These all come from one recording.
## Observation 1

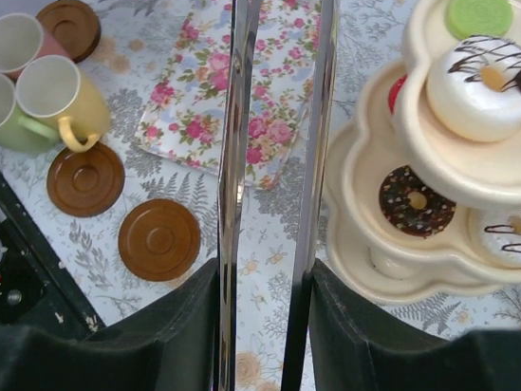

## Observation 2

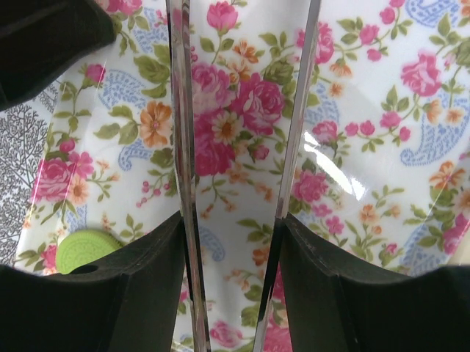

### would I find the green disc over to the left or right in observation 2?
left

